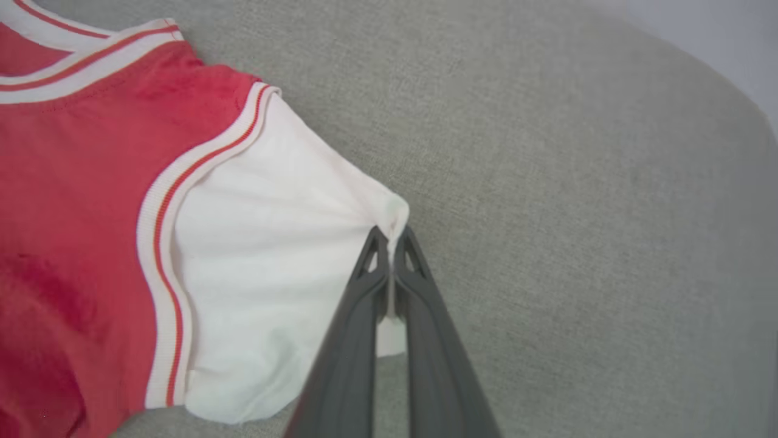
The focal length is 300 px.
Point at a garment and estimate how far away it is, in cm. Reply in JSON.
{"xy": [190, 215], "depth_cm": 13.7}
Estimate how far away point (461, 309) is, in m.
0.158
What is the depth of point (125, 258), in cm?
13.5
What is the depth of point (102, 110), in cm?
14.6
